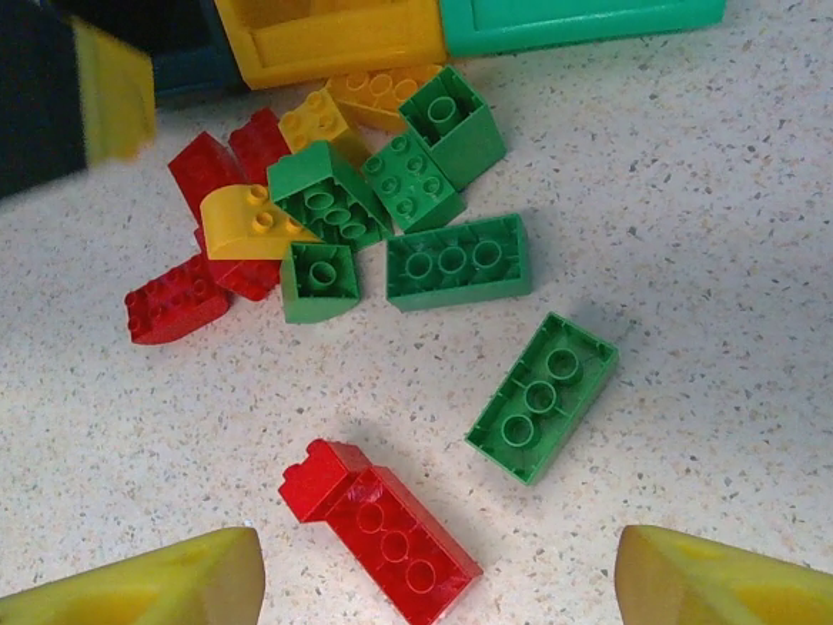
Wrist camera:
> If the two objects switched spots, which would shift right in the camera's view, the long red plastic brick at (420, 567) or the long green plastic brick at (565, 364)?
The long red plastic brick
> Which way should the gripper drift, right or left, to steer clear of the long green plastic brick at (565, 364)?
Left
